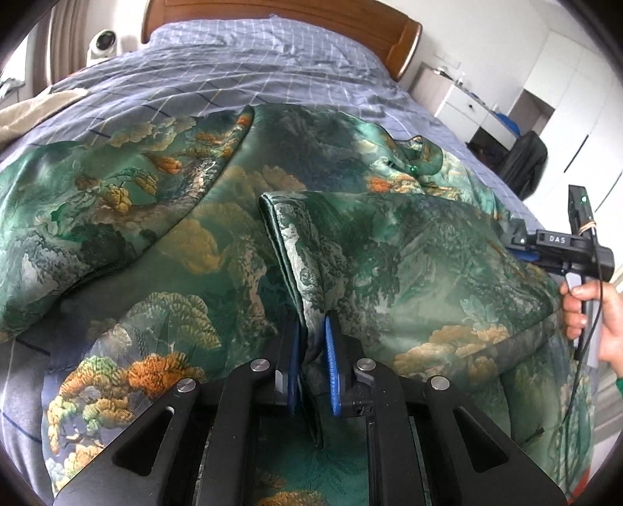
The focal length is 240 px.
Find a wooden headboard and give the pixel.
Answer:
(350, 23)

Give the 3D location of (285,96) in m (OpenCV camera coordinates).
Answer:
(-0.044, -0.278, 0.347)

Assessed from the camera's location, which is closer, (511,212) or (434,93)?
(511,212)

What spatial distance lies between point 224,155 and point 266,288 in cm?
9.6

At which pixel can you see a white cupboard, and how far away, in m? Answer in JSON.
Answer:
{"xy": [463, 104], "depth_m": 1.127}

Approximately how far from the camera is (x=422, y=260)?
0.138 meters

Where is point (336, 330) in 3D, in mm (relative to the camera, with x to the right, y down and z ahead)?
(10, 28, 91)

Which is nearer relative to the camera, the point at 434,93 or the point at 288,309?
the point at 288,309

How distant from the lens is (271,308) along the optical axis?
0.105 metres

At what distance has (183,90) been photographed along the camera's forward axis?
0.250 m

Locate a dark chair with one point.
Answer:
(523, 159)

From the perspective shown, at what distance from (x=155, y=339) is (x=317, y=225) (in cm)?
9.5

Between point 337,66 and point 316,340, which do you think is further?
point 337,66

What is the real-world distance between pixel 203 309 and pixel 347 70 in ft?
3.900

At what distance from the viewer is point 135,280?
0.082 metres

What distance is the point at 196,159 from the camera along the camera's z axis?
0.443 ft

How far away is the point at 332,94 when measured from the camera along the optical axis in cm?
46.4

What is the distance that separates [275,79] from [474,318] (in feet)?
1.802

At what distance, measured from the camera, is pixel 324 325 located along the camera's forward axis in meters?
0.098

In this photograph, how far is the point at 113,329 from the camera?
0.225 ft
